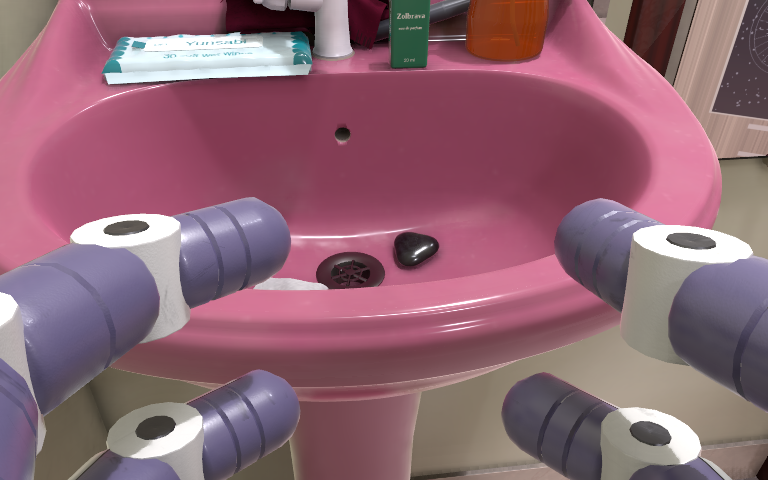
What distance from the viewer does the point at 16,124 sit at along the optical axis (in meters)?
0.46

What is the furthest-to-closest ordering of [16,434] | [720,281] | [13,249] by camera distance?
[13,249] → [720,281] → [16,434]

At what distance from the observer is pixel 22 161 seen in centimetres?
42.6

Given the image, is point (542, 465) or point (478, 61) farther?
point (542, 465)

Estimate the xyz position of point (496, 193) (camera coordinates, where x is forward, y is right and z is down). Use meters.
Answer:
(0.618, 0.109, -0.045)

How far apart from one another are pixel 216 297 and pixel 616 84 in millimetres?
455

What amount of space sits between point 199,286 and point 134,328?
0.02 metres

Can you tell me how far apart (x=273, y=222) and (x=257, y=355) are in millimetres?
142

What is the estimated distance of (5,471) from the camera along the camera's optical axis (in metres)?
0.09

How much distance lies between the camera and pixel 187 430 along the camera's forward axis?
17.8cm

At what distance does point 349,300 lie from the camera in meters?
0.32

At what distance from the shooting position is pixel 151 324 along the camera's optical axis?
150 millimetres

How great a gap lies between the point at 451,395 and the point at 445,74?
0.58 metres

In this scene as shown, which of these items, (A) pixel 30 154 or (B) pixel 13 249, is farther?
(A) pixel 30 154

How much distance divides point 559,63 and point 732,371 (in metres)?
0.50

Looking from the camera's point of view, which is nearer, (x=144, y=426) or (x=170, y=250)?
(x=170, y=250)

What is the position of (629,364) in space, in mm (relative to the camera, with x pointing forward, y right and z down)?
(1002, 386, 196)

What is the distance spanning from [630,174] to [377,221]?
255mm

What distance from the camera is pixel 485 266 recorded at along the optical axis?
1.920 ft

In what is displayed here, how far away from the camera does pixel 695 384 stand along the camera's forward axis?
3.458ft

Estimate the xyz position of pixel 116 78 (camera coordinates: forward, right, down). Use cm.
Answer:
(52.9, -22.2, -13.4)

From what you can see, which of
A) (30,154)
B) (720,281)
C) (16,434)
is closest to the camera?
(16,434)

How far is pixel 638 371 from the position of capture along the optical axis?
101.5 cm
